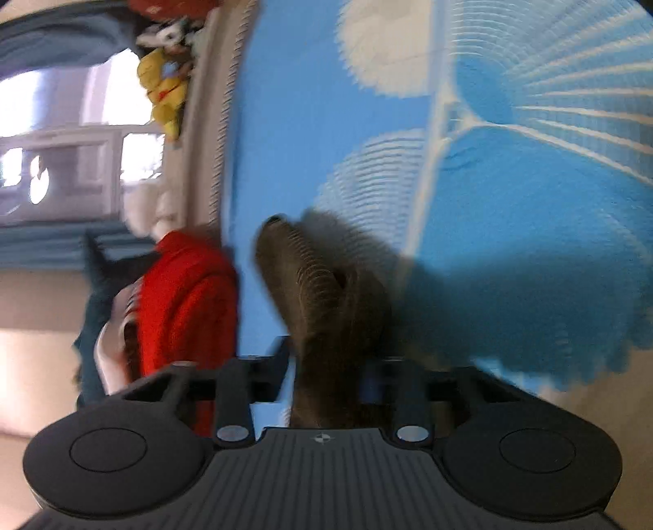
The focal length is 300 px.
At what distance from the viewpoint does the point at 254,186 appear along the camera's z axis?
0.521 meters

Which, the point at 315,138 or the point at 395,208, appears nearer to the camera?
the point at 395,208

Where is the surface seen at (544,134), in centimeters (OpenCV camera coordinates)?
(9.5, -6.1, 9.6)

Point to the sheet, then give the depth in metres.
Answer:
(530, 203), 0.109 metres

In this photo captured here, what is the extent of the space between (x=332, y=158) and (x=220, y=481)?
0.873ft

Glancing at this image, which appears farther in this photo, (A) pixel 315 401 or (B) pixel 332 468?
(A) pixel 315 401

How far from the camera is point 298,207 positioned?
340mm

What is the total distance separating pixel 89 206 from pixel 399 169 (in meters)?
2.024

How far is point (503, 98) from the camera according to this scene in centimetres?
11.1

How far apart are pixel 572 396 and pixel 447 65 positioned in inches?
7.20

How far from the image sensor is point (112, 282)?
0.665 m

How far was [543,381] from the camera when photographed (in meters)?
0.102

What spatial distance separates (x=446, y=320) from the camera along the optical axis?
0.157m

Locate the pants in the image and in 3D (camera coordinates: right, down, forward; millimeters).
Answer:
(309, 277), at (-8, 2, 165)

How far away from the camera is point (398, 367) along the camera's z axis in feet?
0.309

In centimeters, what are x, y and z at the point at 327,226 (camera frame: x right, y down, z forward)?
(0.2, -4.5, 27.8)

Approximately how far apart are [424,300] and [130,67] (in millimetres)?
1926

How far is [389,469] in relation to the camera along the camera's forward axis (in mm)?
47

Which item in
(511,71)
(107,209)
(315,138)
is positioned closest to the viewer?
(511,71)
